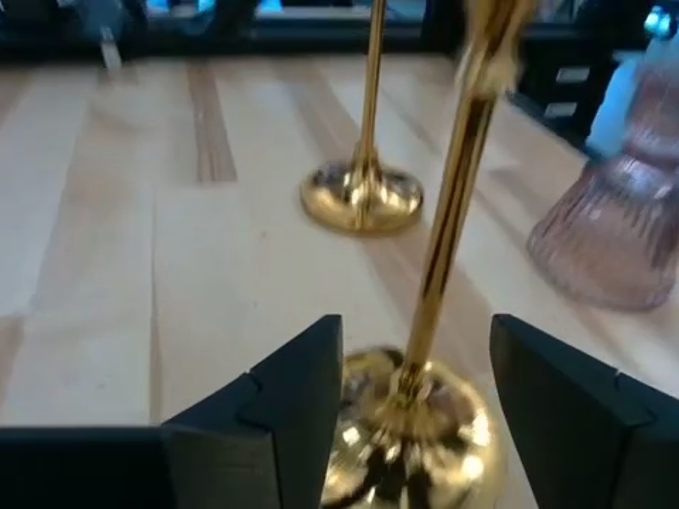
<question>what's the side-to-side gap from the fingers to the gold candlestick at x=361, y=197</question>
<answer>left: 1.9 centimetres</answer>
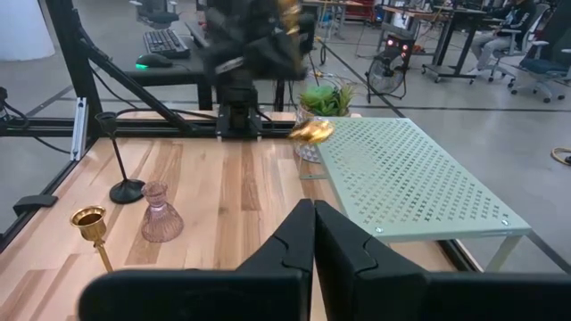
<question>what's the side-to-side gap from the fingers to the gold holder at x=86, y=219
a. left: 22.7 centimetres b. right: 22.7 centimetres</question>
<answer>a.</answer>
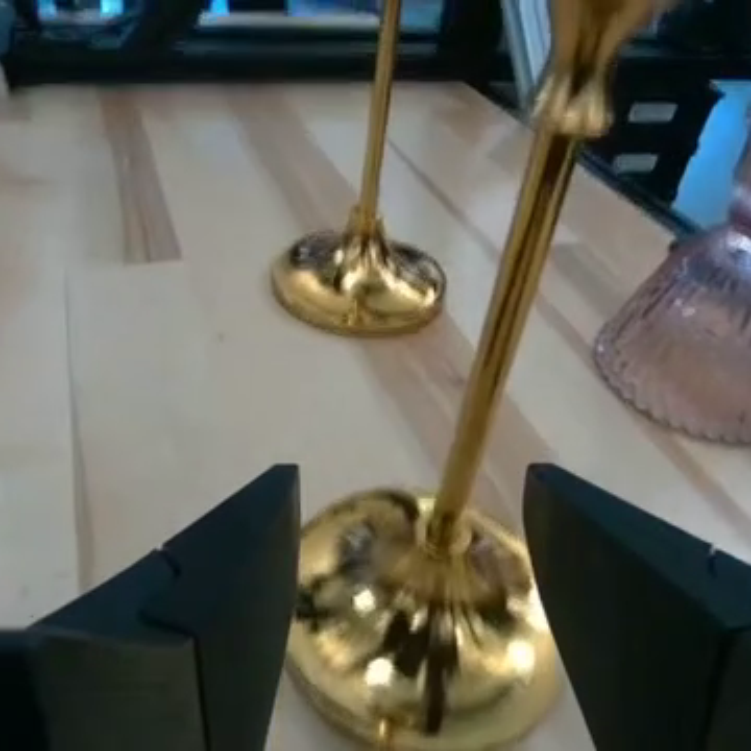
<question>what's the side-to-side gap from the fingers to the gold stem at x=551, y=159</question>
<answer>right: 1.5 centimetres</answer>
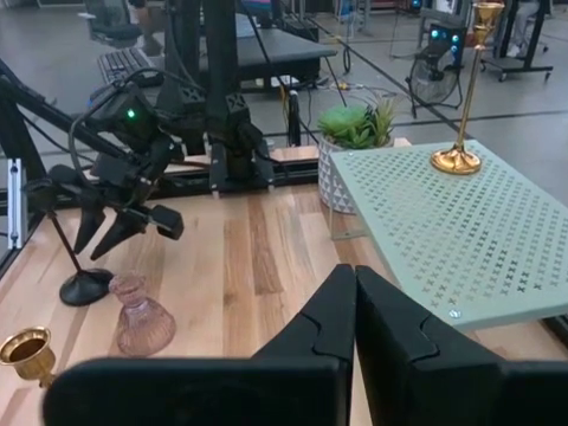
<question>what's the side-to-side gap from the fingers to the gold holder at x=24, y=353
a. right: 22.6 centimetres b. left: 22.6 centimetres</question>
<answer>b.</answer>
